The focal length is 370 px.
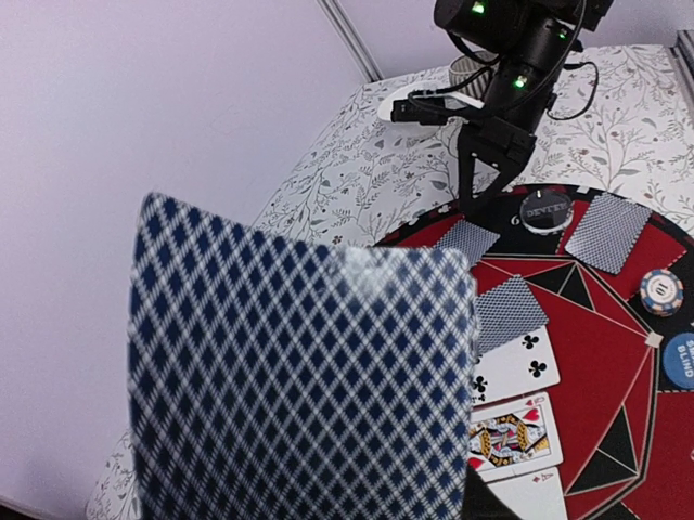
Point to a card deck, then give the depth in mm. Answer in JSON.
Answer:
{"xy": [304, 379], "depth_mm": 55}

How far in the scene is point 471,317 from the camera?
0.063 meters

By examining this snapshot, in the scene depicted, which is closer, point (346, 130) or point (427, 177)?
point (427, 177)

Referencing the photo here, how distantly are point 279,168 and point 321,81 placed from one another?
0.799 ft

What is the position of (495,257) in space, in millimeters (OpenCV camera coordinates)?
(157, 2, 363)

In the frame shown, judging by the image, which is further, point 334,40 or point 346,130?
point 334,40

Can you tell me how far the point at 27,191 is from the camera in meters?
0.385

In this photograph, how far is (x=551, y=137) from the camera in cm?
42.6

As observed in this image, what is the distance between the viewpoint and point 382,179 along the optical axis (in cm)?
56.1

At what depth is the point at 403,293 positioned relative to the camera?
0.202 ft

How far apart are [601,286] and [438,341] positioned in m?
0.309

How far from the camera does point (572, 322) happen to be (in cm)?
27.7

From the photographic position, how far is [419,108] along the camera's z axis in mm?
317

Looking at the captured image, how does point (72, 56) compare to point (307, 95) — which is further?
point (307, 95)

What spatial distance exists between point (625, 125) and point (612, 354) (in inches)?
12.53

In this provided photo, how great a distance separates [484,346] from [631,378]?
136 mm

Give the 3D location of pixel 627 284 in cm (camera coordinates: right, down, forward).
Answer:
(25.4, 2.6, 26.4)

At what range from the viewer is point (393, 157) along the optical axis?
0.581m
